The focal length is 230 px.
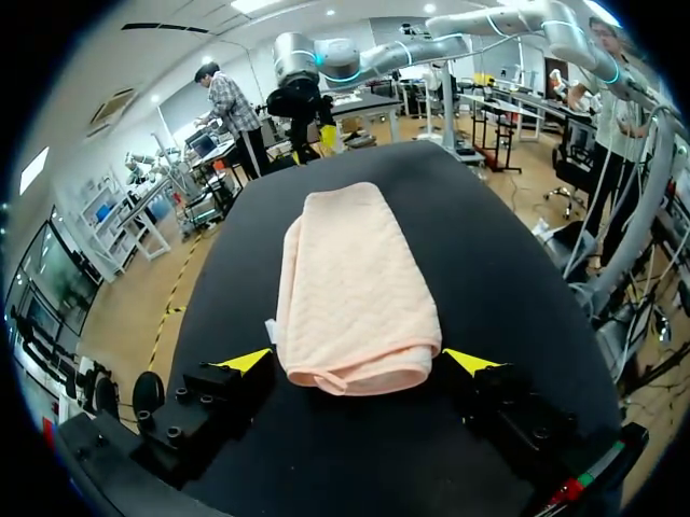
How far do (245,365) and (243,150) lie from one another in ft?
7.29

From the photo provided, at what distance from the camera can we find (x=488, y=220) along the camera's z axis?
0.36 m

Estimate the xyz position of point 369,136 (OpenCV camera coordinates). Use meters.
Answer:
(0.155, -1.313, 2.025)

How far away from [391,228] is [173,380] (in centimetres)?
43.2

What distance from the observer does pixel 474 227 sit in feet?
1.16

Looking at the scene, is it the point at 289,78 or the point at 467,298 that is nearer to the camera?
the point at 467,298

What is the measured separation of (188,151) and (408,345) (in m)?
3.42

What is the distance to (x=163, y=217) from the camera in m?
2.83

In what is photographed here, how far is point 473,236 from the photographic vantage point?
340 mm

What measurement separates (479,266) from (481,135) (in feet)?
9.81

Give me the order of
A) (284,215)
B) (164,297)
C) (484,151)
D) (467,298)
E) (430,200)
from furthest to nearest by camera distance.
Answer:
(484,151)
(164,297)
(284,215)
(430,200)
(467,298)

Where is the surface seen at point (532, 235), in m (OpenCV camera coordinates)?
(0.322, -0.057, 0.318)

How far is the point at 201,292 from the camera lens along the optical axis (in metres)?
0.38

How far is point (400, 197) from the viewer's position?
0.45 meters

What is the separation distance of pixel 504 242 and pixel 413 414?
0.30 m

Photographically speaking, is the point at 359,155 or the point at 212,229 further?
the point at 212,229

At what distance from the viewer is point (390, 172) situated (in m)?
0.53

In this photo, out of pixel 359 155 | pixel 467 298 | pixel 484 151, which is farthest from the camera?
pixel 484 151

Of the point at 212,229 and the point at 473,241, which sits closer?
the point at 473,241

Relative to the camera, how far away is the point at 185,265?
172.3cm

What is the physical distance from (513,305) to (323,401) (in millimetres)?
265

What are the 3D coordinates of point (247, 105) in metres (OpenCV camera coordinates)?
(-0.871, -1.329, 1.373)

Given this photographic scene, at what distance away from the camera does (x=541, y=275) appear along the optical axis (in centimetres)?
26.3
